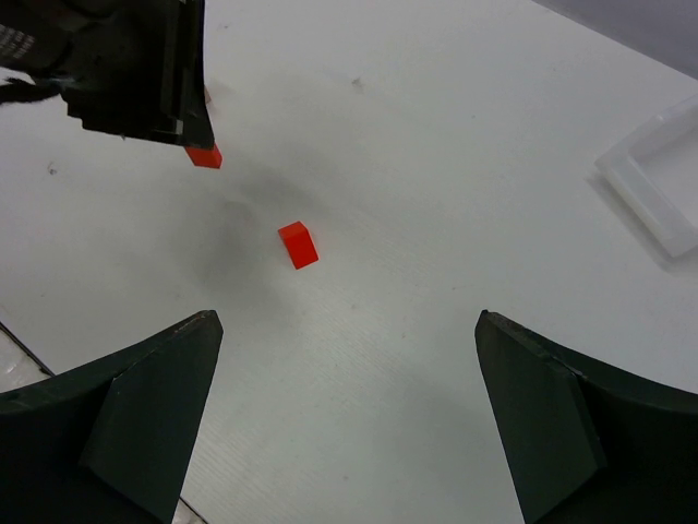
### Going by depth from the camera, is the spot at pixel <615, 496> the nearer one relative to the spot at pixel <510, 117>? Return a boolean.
True

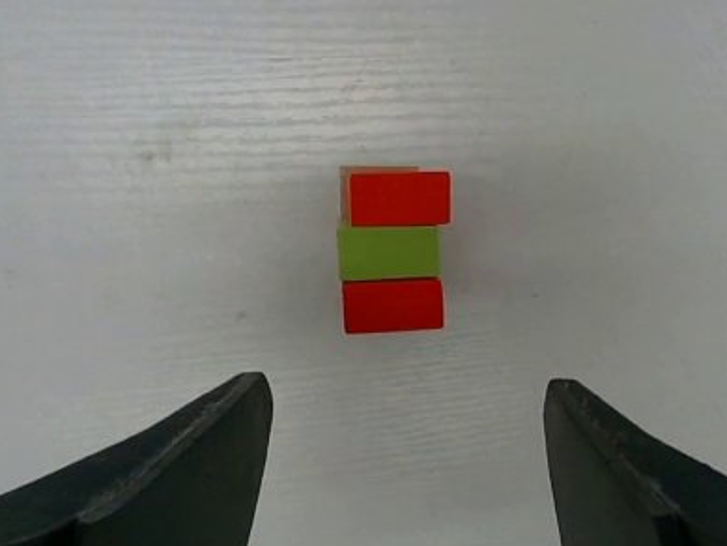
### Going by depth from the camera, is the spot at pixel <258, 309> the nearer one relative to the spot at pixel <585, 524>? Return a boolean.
False

